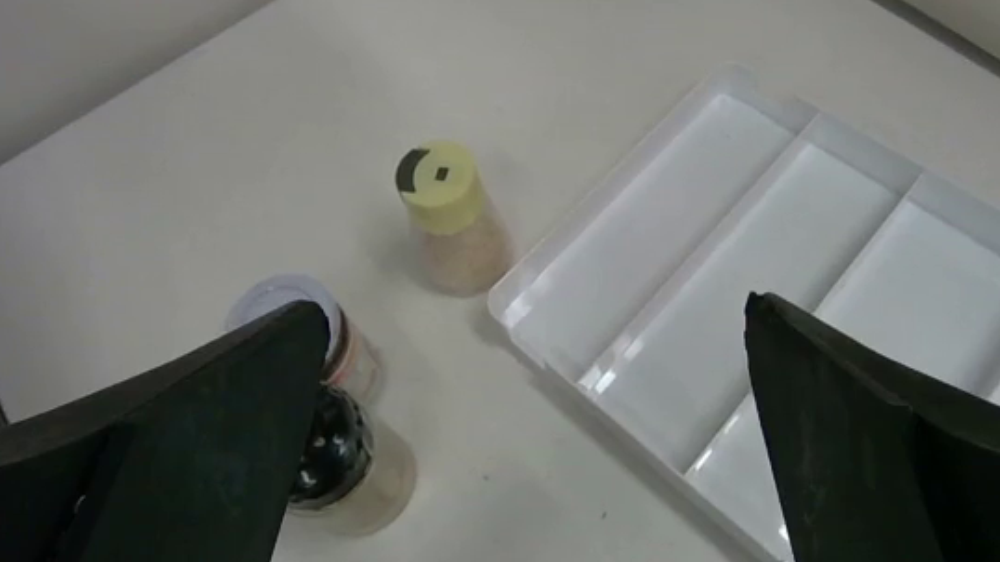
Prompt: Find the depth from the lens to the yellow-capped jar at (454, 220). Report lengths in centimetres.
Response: 43.0 centimetres

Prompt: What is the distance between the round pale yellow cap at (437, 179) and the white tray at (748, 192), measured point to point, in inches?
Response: 8.9 inches

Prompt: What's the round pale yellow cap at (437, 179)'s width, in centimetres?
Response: 4.5 centimetres

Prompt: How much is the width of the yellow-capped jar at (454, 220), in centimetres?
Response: 4.8 centimetres

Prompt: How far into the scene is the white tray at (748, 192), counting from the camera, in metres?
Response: 0.520 metres

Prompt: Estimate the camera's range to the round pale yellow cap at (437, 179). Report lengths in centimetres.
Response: 42.2 centimetres

